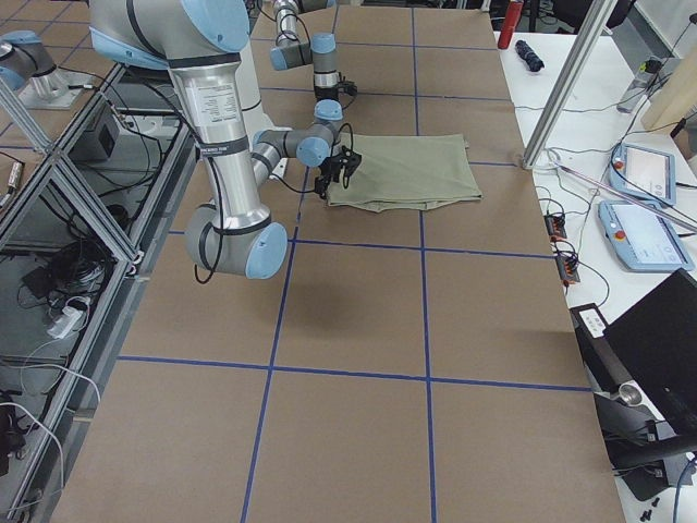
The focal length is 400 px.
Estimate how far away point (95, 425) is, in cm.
94.4
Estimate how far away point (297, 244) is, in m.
1.247
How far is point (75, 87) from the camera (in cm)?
173.1
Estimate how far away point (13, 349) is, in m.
1.809
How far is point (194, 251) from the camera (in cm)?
82.3
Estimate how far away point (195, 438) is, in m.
0.926
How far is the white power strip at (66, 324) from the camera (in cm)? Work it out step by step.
Physical span ≈ 16.1 cm
Edges: (56, 338), (75, 309)
Apparent span = √((75 − 56)² + (338 − 309)²) = 35 px
Depth = focal length × physical span ÷ apparent span = 400 × 16.1 ÷ 35 = 184.0 cm
